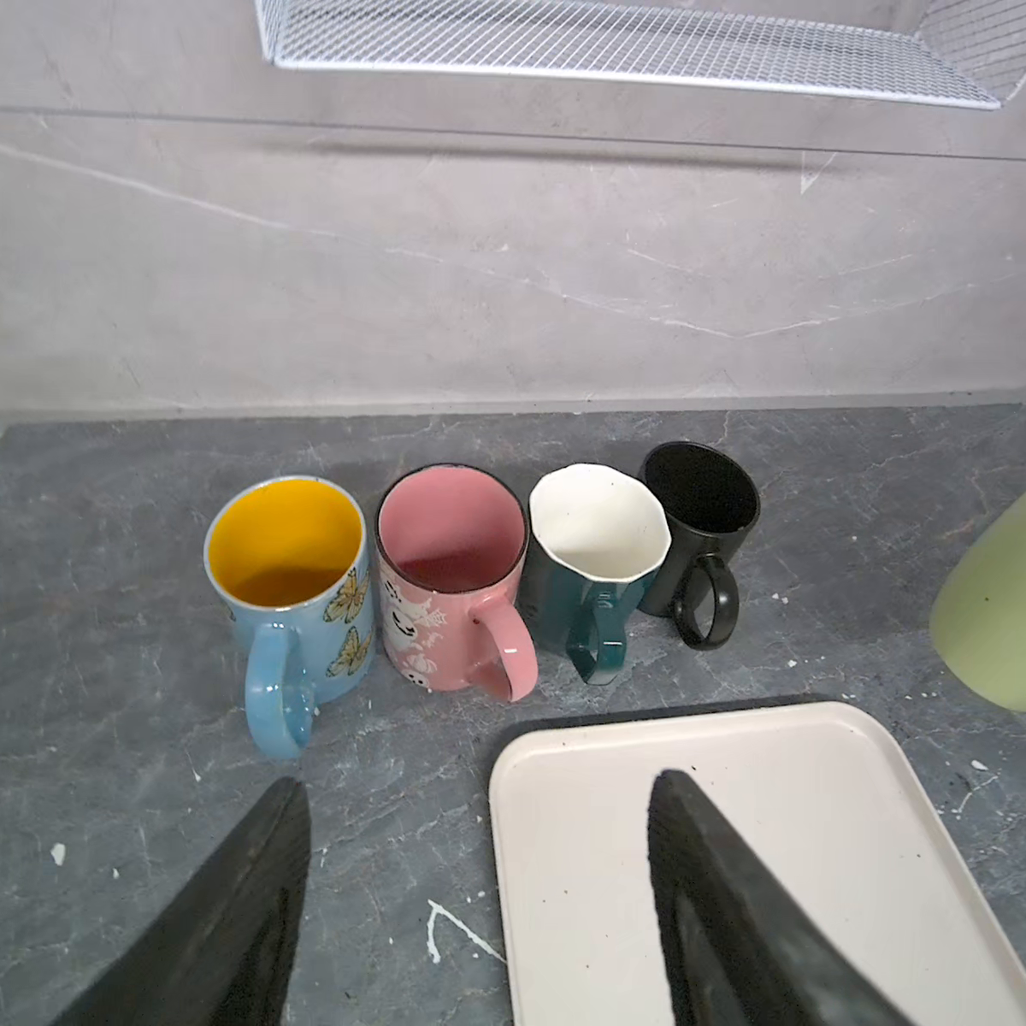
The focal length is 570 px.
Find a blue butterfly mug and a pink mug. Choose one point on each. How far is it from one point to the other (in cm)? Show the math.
Blue butterfly mug: pixel (284, 553), depth ~ 36.2 cm
Pink mug: pixel (449, 515), depth ~ 36.2 cm
Offset in the image plane ~ 10.7 cm
Depth offset = 36.2 - 36.2 = 0.0 cm
Total distance = sqrt(offset in the image plane**2 + depth offset**2) = sqrt(10.7**2 + 0.0**2) = 10.7 cm
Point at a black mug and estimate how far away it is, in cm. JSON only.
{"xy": [705, 489], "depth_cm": 42.2}
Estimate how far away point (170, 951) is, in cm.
6.3
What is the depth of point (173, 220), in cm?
44.0
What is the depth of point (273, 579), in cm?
36.7
